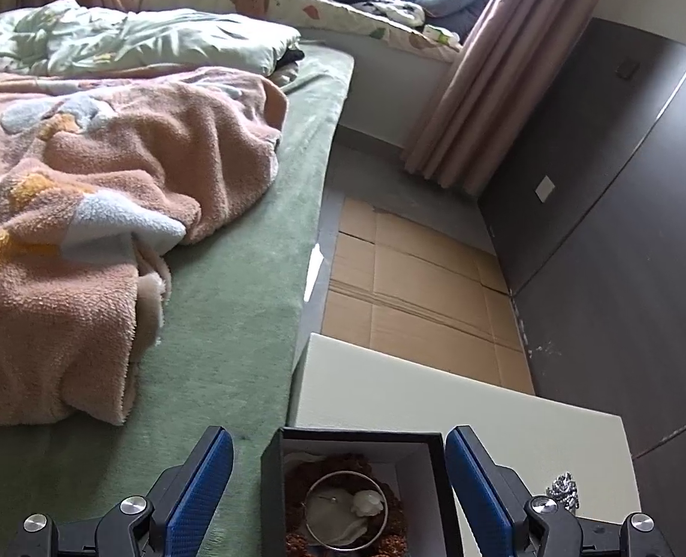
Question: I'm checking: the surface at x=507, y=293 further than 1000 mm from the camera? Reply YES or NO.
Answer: YES

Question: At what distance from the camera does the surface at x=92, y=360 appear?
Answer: 16.8 cm or so.

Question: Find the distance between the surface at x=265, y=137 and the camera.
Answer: The camera is 41.8 cm from the surface at x=265, y=137.

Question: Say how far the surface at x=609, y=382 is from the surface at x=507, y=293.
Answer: Close to 60.2 cm.

